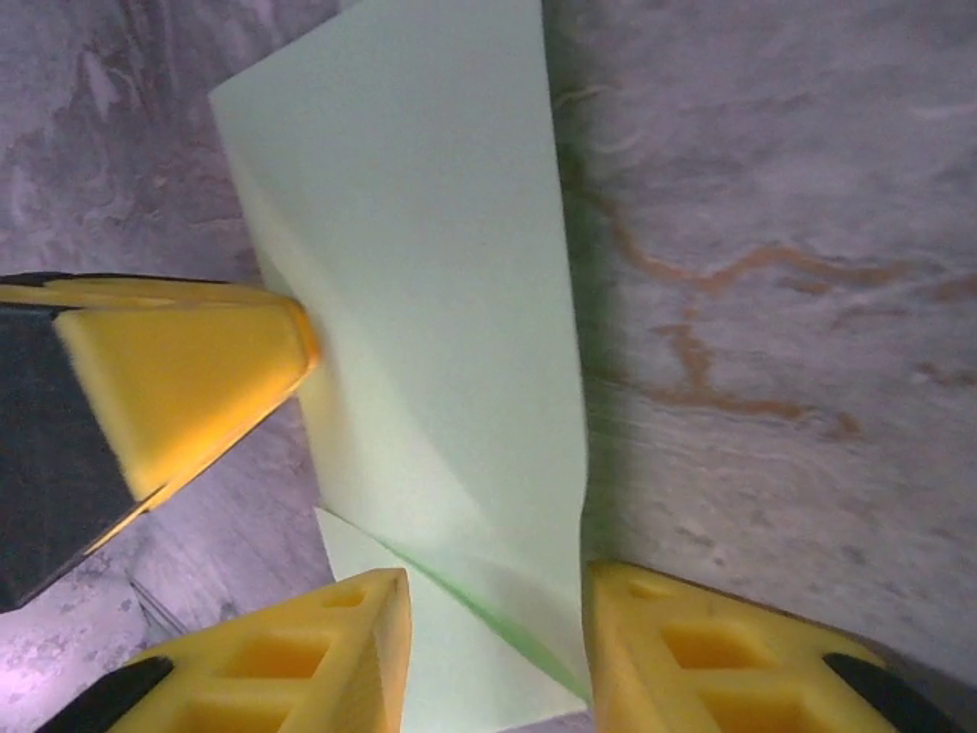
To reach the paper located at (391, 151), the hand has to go left.
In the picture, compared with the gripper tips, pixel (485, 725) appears lower.
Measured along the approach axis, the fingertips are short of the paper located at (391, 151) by 1.1 in.
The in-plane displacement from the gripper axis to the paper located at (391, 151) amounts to 0.6 in left and 2.5 in up.
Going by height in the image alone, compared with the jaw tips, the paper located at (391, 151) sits higher.
